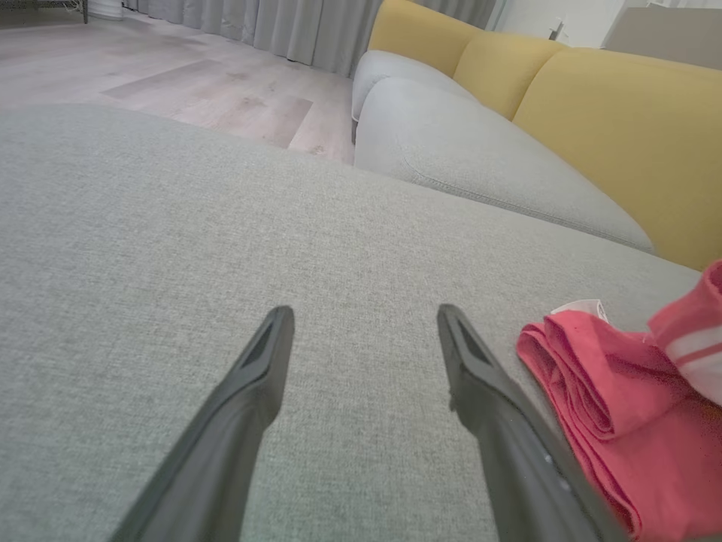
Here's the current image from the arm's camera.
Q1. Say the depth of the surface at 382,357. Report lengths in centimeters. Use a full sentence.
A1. From the lens, the surface at 382,357 is about 18.3 cm away.

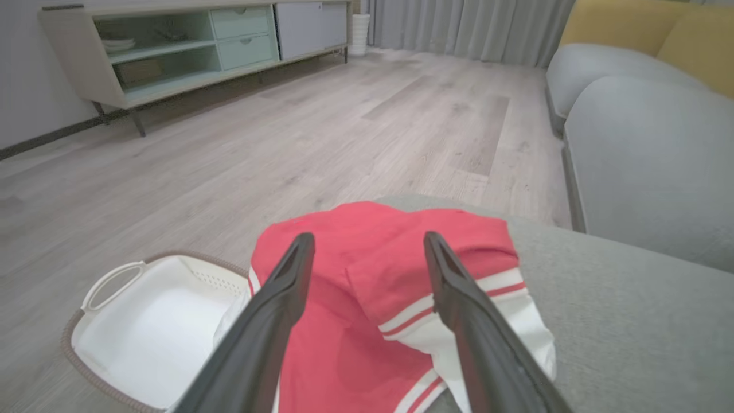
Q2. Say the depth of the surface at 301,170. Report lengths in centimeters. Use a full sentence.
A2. From the lens, the surface at 301,170 is about 110.6 cm away.

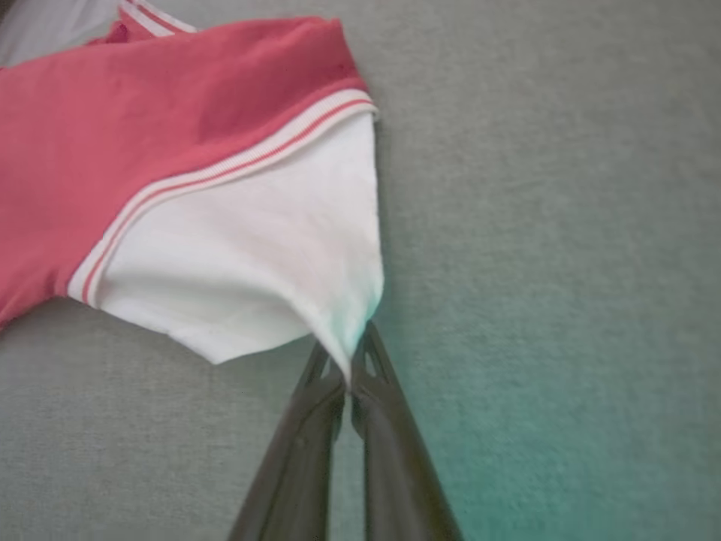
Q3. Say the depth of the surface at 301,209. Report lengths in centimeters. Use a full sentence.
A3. From the lens, the surface at 301,209 is about 14.2 cm away.

